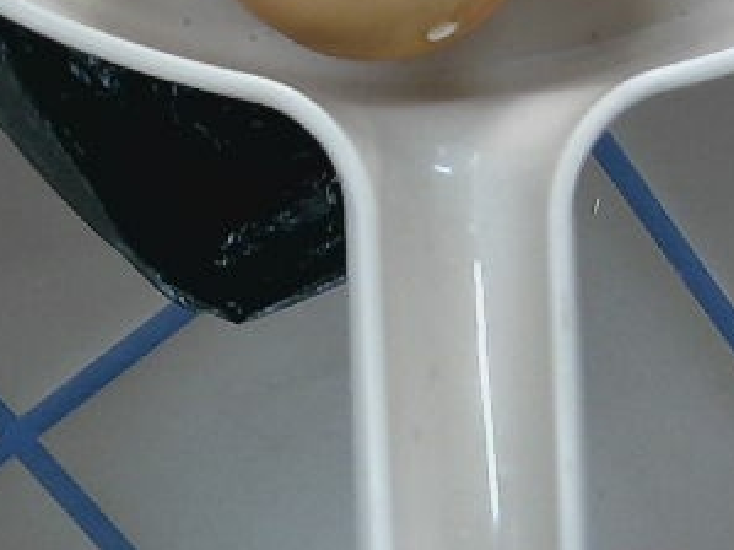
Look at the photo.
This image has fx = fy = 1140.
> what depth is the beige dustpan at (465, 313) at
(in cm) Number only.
14.1
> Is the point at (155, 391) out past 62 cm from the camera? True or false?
false
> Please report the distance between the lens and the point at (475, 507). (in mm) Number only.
137
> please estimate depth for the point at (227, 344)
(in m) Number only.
0.441
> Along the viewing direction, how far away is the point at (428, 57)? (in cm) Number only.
19.4
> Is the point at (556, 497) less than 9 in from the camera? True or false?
true
